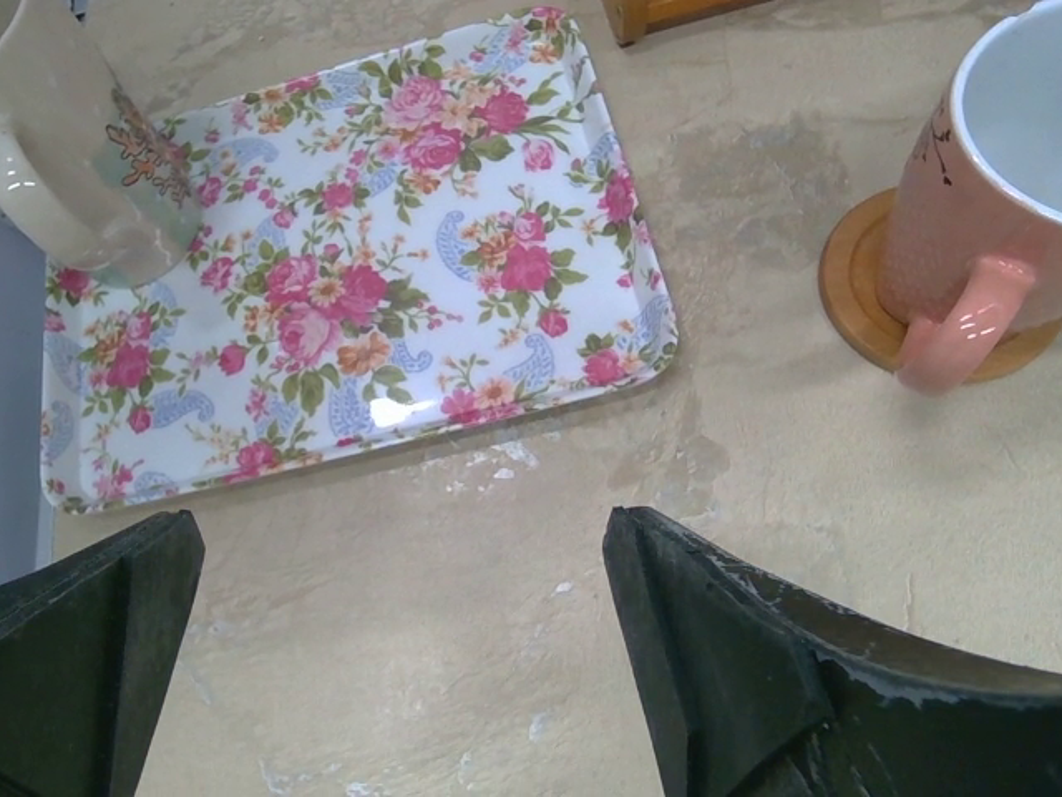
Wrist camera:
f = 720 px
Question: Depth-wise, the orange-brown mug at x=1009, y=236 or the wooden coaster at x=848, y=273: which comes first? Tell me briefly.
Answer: The orange-brown mug is the nearer one.

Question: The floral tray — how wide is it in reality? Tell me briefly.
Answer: Approximately 0.298 meters.

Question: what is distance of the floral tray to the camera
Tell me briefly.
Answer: Approximately 0.337 meters.

